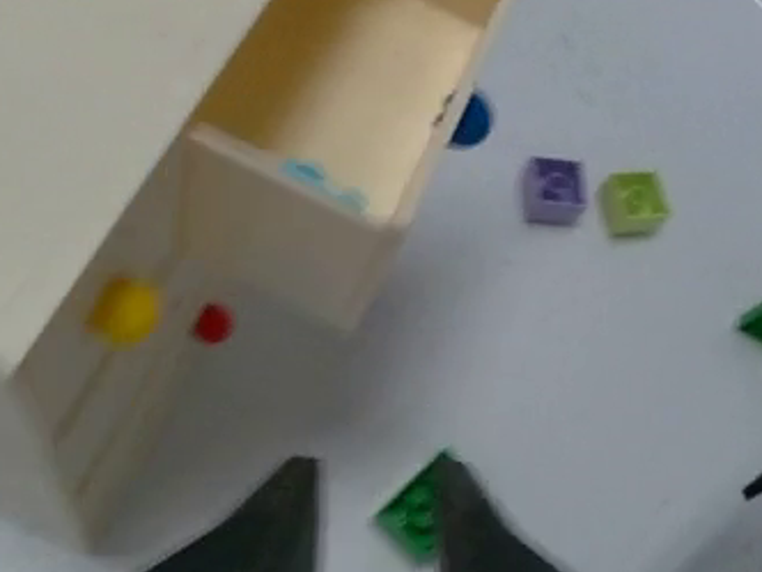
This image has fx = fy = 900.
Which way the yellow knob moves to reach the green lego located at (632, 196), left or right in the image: right.
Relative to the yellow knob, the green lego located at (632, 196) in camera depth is farther.
